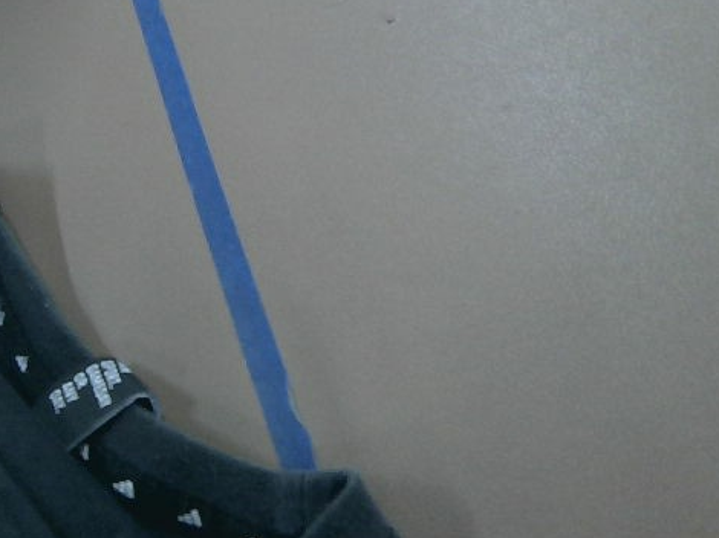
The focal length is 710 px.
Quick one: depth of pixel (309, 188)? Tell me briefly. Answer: Looking through the camera, pixel (309, 188) is about 0.211 metres away.
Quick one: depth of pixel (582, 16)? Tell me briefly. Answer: Looking through the camera, pixel (582, 16) is about 0.206 metres away.
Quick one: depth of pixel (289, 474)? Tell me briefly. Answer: Looking through the camera, pixel (289, 474) is about 0.170 metres away.
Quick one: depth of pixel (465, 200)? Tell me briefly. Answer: Looking through the camera, pixel (465, 200) is about 0.195 metres away.
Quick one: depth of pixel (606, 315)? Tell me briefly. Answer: Looking through the camera, pixel (606, 315) is about 0.175 metres away.
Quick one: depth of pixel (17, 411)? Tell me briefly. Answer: Looking through the camera, pixel (17, 411) is about 0.191 metres away.
